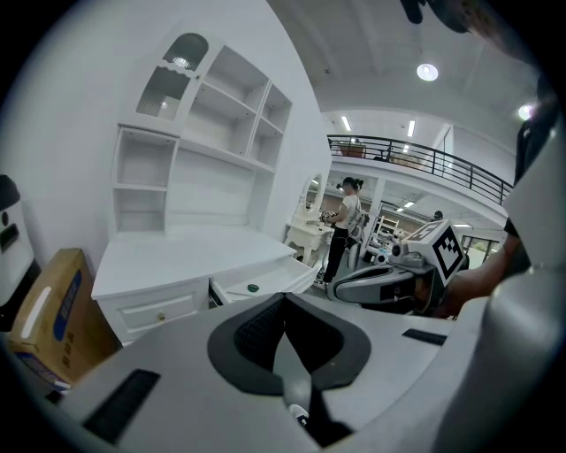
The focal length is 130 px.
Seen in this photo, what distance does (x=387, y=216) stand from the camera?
4767mm

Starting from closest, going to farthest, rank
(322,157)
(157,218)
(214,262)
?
(214,262) → (157,218) → (322,157)

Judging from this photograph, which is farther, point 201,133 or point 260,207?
point 260,207

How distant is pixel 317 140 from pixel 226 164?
4.961ft

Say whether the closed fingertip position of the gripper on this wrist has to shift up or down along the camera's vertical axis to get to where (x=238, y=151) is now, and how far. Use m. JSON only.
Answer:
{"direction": "up", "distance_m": 0.574}

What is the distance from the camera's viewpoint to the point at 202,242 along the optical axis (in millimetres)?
660

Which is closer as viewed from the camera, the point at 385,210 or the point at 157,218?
the point at 157,218

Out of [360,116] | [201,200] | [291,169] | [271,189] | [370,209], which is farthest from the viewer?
[360,116]

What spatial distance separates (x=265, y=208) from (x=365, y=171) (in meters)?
3.921

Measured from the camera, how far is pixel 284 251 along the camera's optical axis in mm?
857

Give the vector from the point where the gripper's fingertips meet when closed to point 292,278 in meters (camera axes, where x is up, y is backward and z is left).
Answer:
(-0.262, -0.704, -0.056)

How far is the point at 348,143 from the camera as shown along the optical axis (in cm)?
388.4

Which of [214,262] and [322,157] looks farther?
[322,157]

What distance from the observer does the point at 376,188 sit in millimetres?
3317

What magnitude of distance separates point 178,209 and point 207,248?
417mm

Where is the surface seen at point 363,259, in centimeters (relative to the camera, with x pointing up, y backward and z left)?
(-89.9, -344.2, -230.9)

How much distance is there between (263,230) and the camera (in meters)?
1.149

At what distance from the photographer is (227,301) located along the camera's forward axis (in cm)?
41.4

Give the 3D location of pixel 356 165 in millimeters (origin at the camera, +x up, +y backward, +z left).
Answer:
(1975, -3639, -2327)

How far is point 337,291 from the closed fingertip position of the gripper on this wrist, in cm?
9.4

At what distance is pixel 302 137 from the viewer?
1.488 m

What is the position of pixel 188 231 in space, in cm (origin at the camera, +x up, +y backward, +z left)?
(-1.9, -73.8, 58.1)

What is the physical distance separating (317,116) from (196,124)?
5.482 ft

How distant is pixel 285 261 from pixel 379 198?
377.1cm

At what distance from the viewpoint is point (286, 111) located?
2.990 ft

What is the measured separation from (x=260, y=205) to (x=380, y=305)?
1.073 m

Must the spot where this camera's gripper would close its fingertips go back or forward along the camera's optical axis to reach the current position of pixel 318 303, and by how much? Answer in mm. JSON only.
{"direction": "back", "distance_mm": 25}
